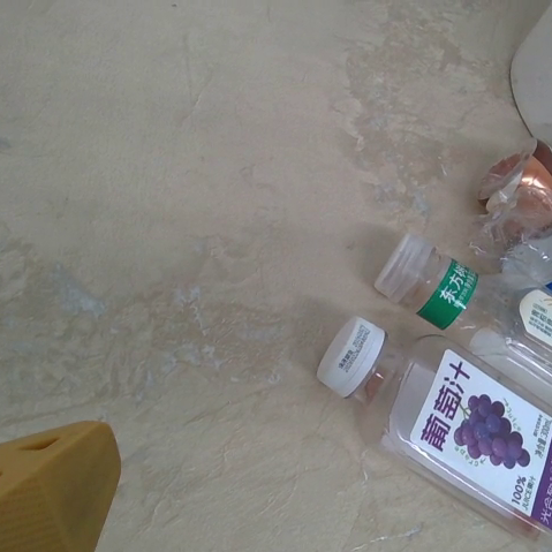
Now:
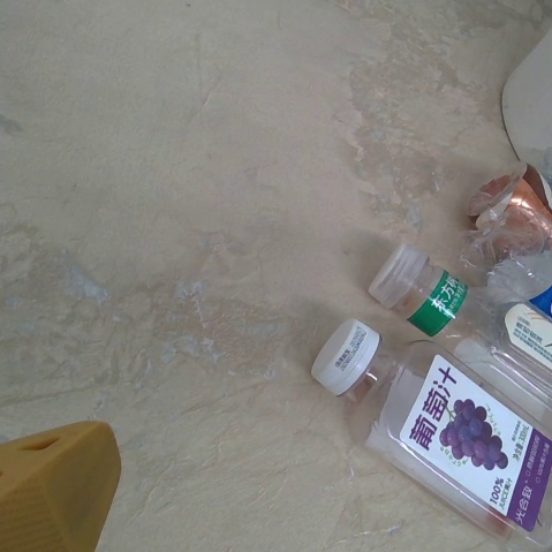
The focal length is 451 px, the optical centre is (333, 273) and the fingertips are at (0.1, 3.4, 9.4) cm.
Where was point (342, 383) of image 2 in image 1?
[348, 384]
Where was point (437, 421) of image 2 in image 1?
[450, 419]
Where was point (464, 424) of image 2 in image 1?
[481, 421]
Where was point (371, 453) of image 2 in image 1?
[385, 455]
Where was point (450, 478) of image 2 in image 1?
[467, 479]
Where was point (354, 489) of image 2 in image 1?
[368, 493]
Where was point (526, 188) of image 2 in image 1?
[537, 166]
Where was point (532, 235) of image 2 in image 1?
[545, 216]
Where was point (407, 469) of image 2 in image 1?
[422, 471]
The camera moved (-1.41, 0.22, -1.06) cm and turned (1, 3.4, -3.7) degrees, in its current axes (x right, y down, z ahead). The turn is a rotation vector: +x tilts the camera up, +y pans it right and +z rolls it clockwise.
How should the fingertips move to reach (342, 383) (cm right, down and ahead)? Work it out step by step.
Match in image 1: (348, 384)
Lens distortion: small
Corrected for the turn = (348, 384) rotated by (-1, -3.4, 3.7) degrees = (314, 392)
Parallax in x = 314 - 342 = -28 px
Pixels from centre = 314 - 333 = -19 px
Depth = (focal length · move right - pixels from centre · move ahead) / parallax = (451 · (-1.41) - (-19) · (-1.06)) / (-28) = (-635.91 - 20.14) / (-28) = -656.05 / (-28) = 23.4 cm
Right of the camera = (x - centre x) · depth / focal length = (342 - 333) · 23.4 / 451 = 0.5 cm
Down from the camera = (y - centre y) · depth / focal length = (383 - 273) · 23.4 / 451 = 5.7 cm
From the fingertips = (right, down, depth) - fingertips = (0.5, 5.7, 23.4) - (0.1, 3.4, 9.4) = (0.4, 2.3, 14.0) cm
Would the fingertips close on that exact spot? no
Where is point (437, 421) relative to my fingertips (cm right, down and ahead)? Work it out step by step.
Match in image 1: (450, 419)
Lens distortion: small
Corrected for the turn = (450, 419) rotated by (-1, -3.4, 3.7) degrees = (413, 432)
Parallax in x = 413 - 437 = -24 px
Pixels from centre = 413 - 333 = 80 px
Depth = (focal length · move right - pixels from centre · move ahead) / parallax = (451 · (-1.41) - 80 · (-1.06)) / (-24) = (-635.91 - (-84.8)) / (-24) = -551.11 / (-24) = 23.0 cm
Right of the camera = (x - centre x) · depth / focal length = (437 - 333) · 23.0 / 451 = 5.3 cm
Down from the camera = (y - centre y) · depth / focal length = (421 - 273) · 23.0 / 451 = 7.5 cm
From the fingertips = (right, down, depth) - fingertips = (5.3, 7.5, 23.0) - (0.1, 3.4, 9.4) = (5.2, 4.1, 13.6) cm
Would the fingertips close on that exact spot? no
